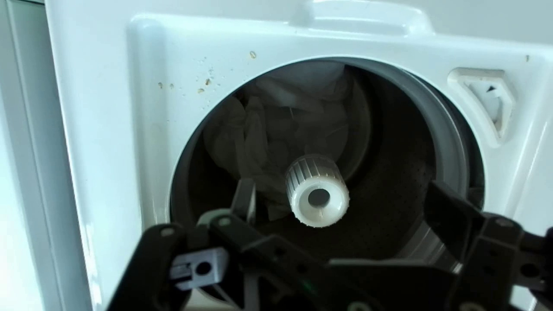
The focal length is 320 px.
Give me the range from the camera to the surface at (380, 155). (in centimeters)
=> Its depth is about 97.8 centimeters.
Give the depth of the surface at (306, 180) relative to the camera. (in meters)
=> It's roughly 0.499 meters from the lens.
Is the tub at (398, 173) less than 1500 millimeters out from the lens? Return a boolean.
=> true
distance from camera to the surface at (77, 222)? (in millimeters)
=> Roughly 451 millimeters from the viewpoint.
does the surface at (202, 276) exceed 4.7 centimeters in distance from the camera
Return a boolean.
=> true
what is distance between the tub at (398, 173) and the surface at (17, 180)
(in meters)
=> Straight line: 0.844 meters.
